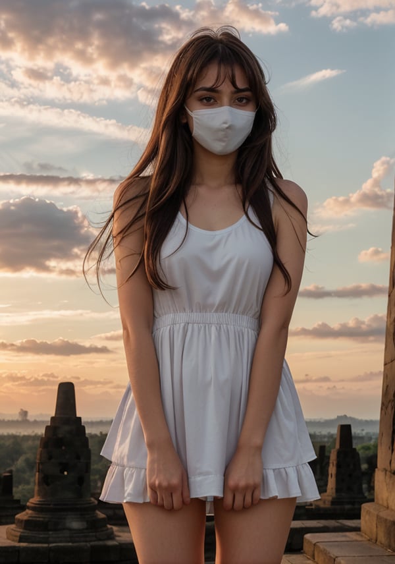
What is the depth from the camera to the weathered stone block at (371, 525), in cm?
659.8
